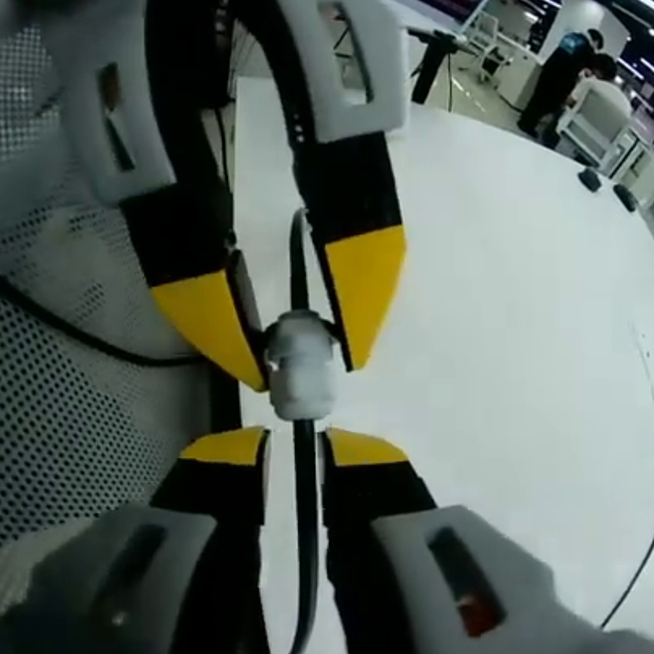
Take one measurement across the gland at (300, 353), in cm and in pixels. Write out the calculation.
Physical span ≈ 3.1 cm
Edges: (300, 310), (300, 420)
Apparent span = 420 − 310 = 110 px
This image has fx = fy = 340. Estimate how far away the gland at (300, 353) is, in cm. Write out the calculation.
Depth = focal length × physical span ÷ apparent span = 340 × 3.1 ÷ 110 = 9.6 cm
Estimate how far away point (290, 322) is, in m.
0.097
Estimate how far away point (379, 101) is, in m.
0.065
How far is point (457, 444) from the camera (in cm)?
21.0
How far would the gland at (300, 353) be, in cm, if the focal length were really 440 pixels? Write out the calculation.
Depth = focal length × physical span ÷ apparent span = 440 × 3.1 ÷ 110 = 12.4 cm
